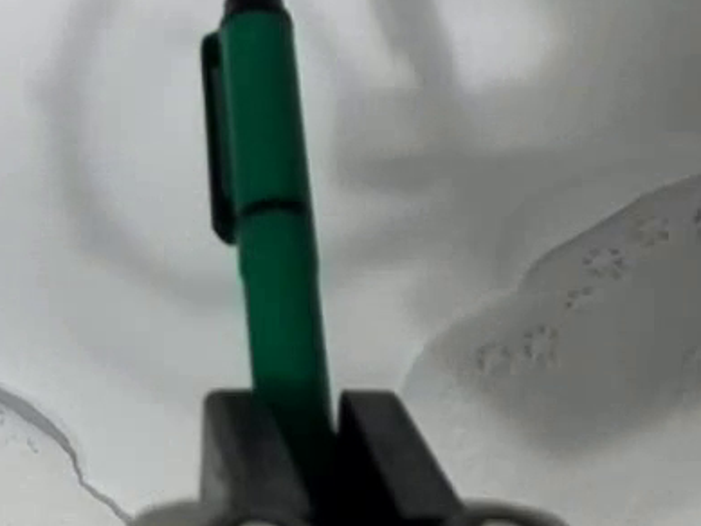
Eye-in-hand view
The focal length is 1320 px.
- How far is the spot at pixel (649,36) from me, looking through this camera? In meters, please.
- Approx. 0.392 meters.
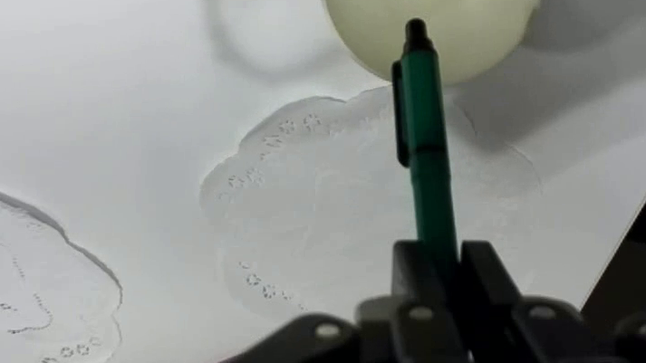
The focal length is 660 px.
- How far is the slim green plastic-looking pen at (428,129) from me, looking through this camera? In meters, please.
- Approx. 0.178 meters.
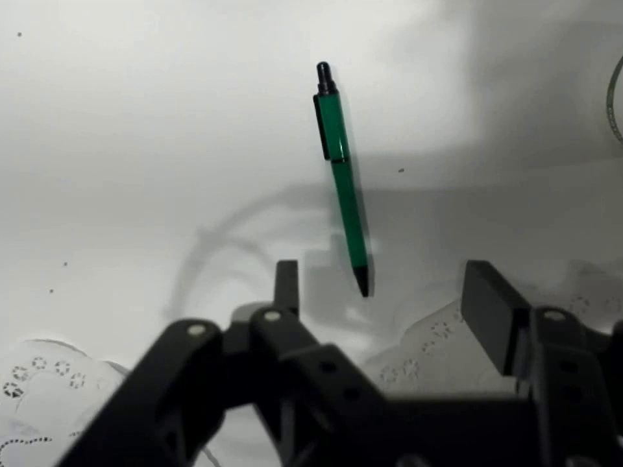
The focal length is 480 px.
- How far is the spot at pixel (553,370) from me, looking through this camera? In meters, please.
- Approx. 0.096 meters.
